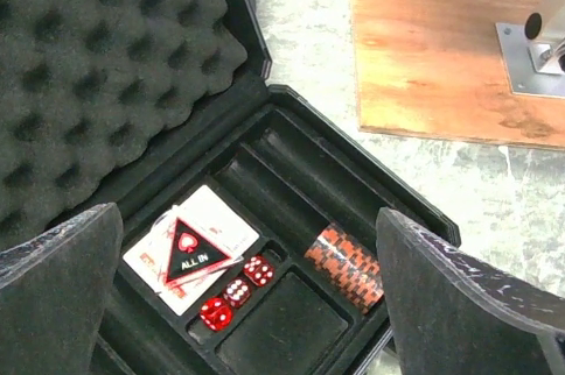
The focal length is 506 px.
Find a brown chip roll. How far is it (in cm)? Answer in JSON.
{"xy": [345, 266], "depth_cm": 39.7}
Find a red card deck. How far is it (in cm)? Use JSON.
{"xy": [219, 216], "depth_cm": 42.2}
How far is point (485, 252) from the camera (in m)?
0.468
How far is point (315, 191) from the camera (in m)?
0.460
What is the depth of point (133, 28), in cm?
37.5
